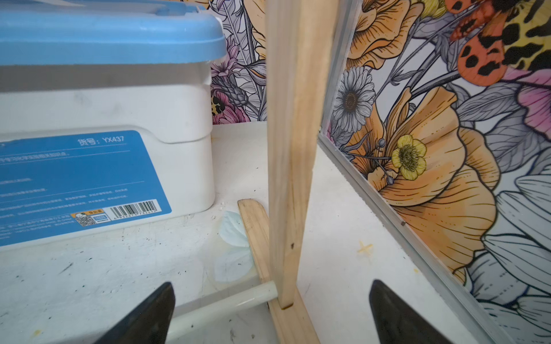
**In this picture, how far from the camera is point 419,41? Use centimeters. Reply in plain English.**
That's 26.8 cm.

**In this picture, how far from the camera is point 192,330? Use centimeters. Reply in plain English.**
That's 15.8 cm.

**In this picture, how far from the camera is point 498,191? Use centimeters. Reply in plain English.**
That's 21.1 cm.

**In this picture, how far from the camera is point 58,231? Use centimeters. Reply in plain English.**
That's 18.6 cm.

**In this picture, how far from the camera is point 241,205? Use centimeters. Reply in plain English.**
That's 24.2 cm.

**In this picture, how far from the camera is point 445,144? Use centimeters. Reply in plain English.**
That's 25.4 cm.

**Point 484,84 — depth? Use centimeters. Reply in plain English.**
It's 21.1 cm away.

